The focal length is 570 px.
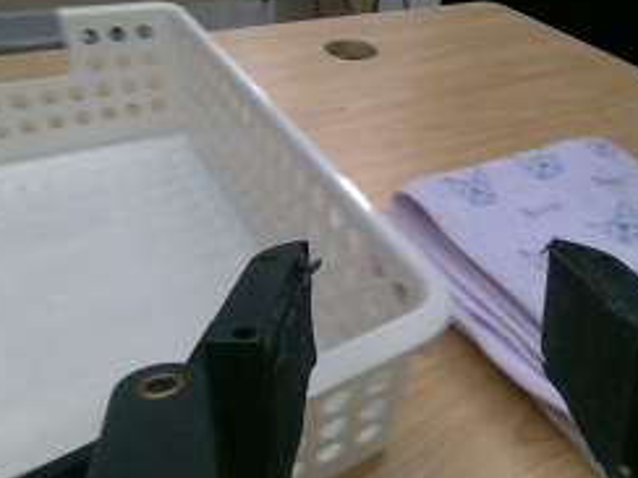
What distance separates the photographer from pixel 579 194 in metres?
0.300

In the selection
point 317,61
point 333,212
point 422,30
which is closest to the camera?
point 333,212

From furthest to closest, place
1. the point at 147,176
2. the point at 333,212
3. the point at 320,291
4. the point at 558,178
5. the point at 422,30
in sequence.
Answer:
the point at 422,30 → the point at 147,176 → the point at 558,178 → the point at 320,291 → the point at 333,212

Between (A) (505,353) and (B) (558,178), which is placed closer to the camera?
(A) (505,353)

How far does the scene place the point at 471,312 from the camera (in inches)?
9.48

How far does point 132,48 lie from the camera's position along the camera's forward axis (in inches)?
13.81

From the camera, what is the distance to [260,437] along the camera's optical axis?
0.244 feet

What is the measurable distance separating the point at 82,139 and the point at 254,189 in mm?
142

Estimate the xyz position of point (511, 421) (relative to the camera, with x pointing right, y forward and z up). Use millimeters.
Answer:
(78, 221, -74)

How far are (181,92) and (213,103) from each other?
0.061 m

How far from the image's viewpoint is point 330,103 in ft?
1.439

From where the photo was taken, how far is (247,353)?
0.072 meters

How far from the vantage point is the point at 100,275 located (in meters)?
0.283

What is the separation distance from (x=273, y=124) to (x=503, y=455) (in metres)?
0.165

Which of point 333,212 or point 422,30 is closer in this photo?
point 333,212

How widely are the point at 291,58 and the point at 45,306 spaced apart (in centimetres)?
32.0

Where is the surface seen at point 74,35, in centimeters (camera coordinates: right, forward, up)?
(-13.7, 33.5, 11.5)

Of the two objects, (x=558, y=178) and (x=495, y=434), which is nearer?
(x=495, y=434)

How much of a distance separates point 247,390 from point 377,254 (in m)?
0.121

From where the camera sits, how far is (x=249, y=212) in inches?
12.00

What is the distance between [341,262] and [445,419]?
3.00 inches

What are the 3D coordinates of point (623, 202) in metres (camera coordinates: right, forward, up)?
(0.167, 0.297, 0.020)

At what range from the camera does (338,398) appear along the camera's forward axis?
0.167 meters
